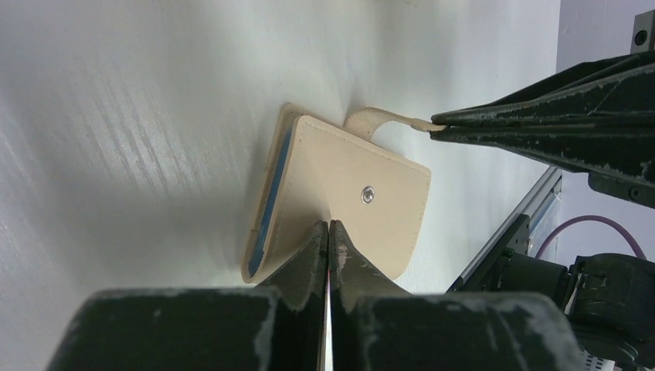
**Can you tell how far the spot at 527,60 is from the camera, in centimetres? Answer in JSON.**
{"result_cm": 36.5}

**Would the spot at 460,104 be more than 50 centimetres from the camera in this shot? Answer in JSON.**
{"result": false}

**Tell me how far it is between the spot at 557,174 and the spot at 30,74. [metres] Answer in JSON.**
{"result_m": 0.648}

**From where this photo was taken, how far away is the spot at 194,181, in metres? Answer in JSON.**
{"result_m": 0.124}

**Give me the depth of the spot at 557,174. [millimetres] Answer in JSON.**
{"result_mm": 551}

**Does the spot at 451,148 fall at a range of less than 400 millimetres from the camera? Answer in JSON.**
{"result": true}

